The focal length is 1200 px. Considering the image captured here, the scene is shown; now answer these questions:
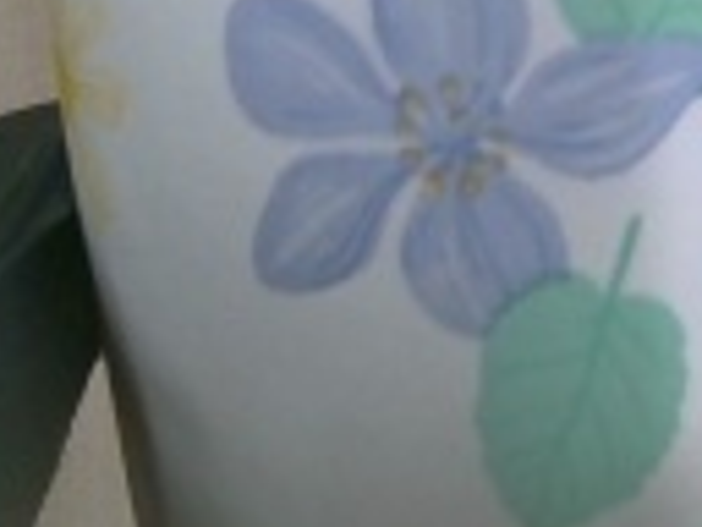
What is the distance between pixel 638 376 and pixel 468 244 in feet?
0.03

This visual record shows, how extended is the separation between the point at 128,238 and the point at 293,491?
0.02 m

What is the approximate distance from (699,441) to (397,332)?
0.056 ft

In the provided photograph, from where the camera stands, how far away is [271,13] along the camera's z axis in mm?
63

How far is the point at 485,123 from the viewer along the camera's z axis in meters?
0.06

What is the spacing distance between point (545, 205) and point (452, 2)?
0.035ft

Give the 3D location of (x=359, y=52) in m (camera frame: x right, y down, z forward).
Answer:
(0.000, -0.010, 0.058)

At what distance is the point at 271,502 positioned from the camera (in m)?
0.07

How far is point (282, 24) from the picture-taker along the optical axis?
0.205 ft

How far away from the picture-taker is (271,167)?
6.5 cm

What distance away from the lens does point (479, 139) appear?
0.183ft

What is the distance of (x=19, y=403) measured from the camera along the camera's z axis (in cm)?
7.5

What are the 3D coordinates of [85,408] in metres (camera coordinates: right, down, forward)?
(-0.035, 0.019, 0.161)

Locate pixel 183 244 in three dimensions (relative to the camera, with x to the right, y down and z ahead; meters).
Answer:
(-0.010, -0.001, 0.070)

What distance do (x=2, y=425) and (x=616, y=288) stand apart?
38 millimetres

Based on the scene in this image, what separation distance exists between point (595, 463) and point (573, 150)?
18 mm

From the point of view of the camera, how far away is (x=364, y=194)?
0.06 m

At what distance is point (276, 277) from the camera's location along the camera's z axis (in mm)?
67
